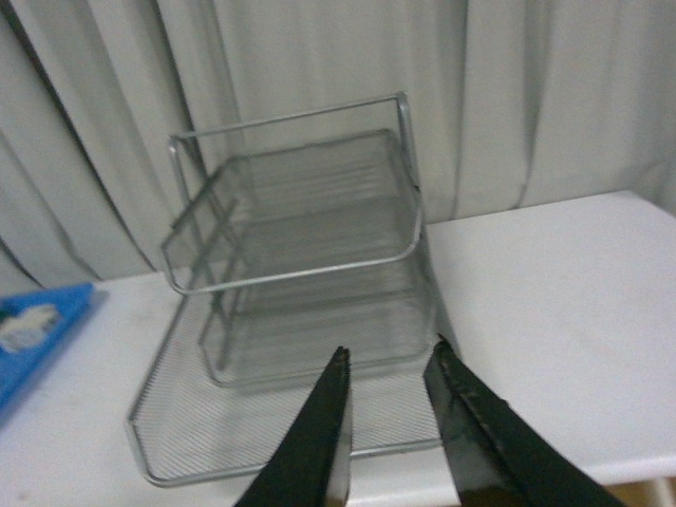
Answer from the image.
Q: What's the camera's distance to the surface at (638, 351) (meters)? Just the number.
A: 0.444
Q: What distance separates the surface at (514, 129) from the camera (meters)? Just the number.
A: 0.649
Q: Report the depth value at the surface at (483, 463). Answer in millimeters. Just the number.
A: 70
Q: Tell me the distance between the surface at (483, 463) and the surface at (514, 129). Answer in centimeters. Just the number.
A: 67.3
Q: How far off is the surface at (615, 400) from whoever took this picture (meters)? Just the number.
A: 0.401
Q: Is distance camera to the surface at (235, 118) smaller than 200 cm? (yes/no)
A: yes
